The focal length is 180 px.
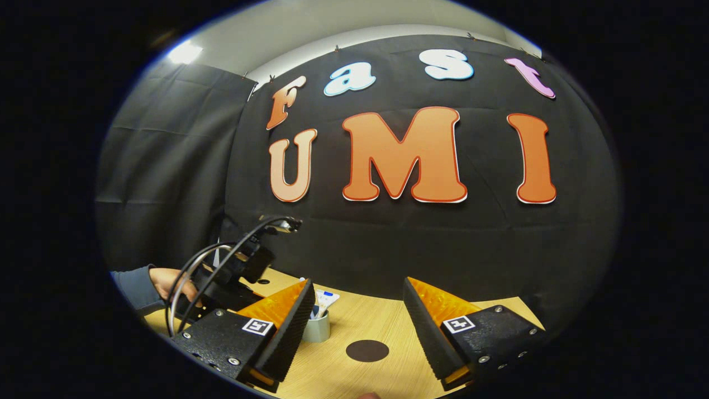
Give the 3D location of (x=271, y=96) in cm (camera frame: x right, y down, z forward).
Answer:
(-47.2, -67.2, 77.8)

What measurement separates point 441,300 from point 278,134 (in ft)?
2.807

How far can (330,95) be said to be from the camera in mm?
592

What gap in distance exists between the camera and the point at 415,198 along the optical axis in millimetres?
447

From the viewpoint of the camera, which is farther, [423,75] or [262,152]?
[262,152]

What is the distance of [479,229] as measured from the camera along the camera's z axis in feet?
1.207

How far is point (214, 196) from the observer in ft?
2.389

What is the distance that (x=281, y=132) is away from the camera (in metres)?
0.712

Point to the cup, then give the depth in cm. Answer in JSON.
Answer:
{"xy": [318, 328], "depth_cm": 28.0}

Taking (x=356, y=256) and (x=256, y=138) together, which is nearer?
(x=356, y=256)

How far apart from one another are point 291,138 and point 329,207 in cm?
38.1

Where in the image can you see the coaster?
(367, 351)

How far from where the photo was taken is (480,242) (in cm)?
36.5

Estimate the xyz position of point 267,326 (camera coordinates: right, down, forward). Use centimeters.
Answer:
(-4.6, 7.3, 6.1)

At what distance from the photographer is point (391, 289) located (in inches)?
19.08

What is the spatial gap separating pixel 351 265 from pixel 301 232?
0.774ft

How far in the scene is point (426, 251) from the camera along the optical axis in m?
0.437

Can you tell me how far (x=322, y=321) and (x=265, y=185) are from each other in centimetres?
67.5

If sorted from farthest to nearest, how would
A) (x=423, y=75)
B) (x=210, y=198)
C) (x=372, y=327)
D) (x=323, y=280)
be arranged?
(x=210, y=198) > (x=323, y=280) > (x=423, y=75) > (x=372, y=327)
